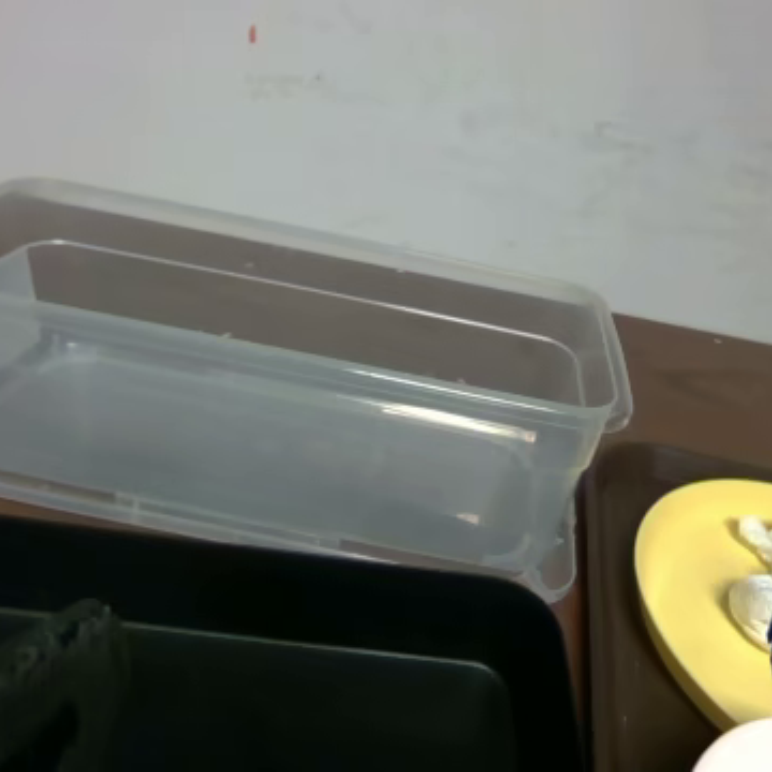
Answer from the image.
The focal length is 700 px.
(1) Checking alignment with the plate near (693, 556): does the arm go left or right?
Solution: Right
(2) How far must the arm move sideways so the gripper is aligned with the black tray near (322, 663)?
Solution: Left 47 mm
(3) What's the camera depth reading for the plate near (693, 556)?
Solution: 355 mm
(4) the depth at the black tray near (322, 663)?
Solution: 271 mm
(5) wrist cam: the black tray near (322, 663) above or below the jaws' center line, how far
Solution: Down 144 mm
